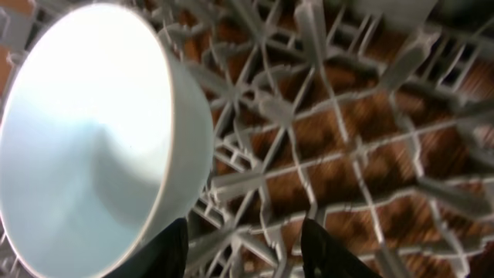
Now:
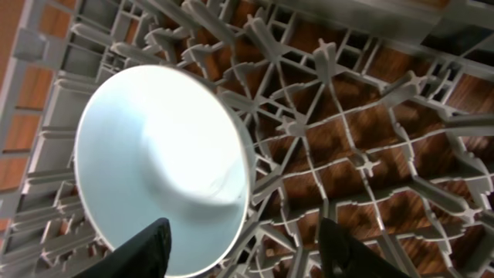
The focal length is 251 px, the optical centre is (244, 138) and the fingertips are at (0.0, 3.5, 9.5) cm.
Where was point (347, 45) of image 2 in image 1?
[341, 23]
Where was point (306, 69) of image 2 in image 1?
[295, 51]
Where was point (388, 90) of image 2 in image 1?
[388, 70]
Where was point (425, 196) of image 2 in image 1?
[434, 201]
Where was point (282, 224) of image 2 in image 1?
[261, 231]
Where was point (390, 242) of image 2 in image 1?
[391, 258]
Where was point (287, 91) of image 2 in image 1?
[271, 75]
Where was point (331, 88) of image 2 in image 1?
[322, 73]
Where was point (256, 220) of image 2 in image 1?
[233, 227]
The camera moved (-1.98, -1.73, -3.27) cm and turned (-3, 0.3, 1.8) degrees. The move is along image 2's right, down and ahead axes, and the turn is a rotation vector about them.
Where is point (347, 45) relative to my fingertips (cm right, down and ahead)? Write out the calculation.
In image 1: (341, 23)
Lens distortion: small
Without the rotation = (341, 23) rotated by (3, -0.3, -1.8) degrees = (338, 4)
Parallax in y = 4 − 45 = -41 px
Pixels from centre = 4 − 138 = -134 px
Depth = (focal length × move down − pixels from centre × move ahead) / parallax = (251 × (-1.73) − (-134) × (-3.27)) / (-41) = (-434.23 − 438.18) / (-41) = -872.41 / (-41) = 21.3 cm
Right of the camera = (x − centre x) × depth / focal length = (347 − 244) × 21.3 / 251 = 8.7 cm
Down from the camera = (y − centre y) × depth / focal length = (45 − 138) × 21.3 / 251 = -7.9 cm
From the fingertips = (right, down, depth) − fingertips = (8.7, -7.9, 21.3) − (0.0, 3.5, 9.5) = (8.7, -11.4, 11.8) cm
Would closing now pinch that exact spot? no
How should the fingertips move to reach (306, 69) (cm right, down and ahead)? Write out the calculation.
In image 1: (295, 51)
Lens distortion: small
Without the rotation = (295, 51) rotated by (3, -0.3, -1.8) degrees = (292, 35)
Parallax in y = 35 − 69 = -34 px
Pixels from centre = 35 − 138 = -103 px
Depth = (focal length × move down − pixels from centre × move ahead) / parallax = (251 × (-1.73) − (-103) × (-3.27)) / (-34) = (-434.23 − 336.81) / (-34) = -771.04 / (-34) = 22.7 cm
Right of the camera = (x − centre x) × depth / focal length = (306 − 244) × 22.7 / 251 = 5.6 cm
Down from the camera = (y − centre y) × depth / focal length = (69 − 138) × 22.7 / 251 = -6.2 cm
From the fingertips = (right, down, depth) − fingertips = (5.6, -6.2, 22.7) − (0.0, 3.5, 9.5) = (5.6, -9.7, 13.2) cm
Would closing now pinch that exact spot? no
